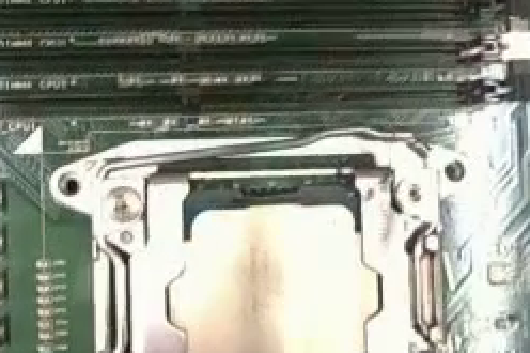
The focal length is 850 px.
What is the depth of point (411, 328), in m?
0.206
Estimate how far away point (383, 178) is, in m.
0.207
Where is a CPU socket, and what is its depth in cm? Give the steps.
Pixel: (268, 268)
Edge pixels: (95, 303), (441, 285)
Size in the image = sqrt((441 - 95)^2 + (303 - 285)^2) = 346 px
Physical size: about 8.3 cm
Distance = focal length * physical size / size in the image = 850 * 8.3 / 346 = 20.4 cm
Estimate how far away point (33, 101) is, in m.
0.202
